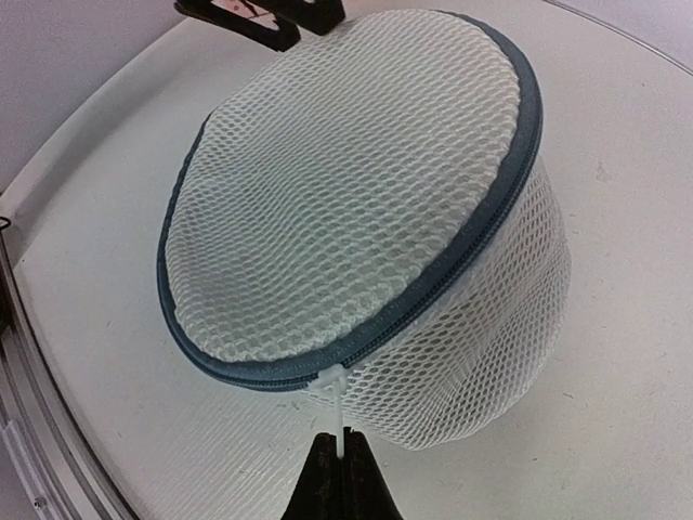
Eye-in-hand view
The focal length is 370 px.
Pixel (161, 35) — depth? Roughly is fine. 49 centimetres.
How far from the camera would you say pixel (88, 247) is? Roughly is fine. 31 centimetres.
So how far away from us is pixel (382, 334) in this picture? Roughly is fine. 8 centimetres.
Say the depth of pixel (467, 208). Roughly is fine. 8 centimetres.
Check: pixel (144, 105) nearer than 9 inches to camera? No.
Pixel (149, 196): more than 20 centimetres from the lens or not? Yes.
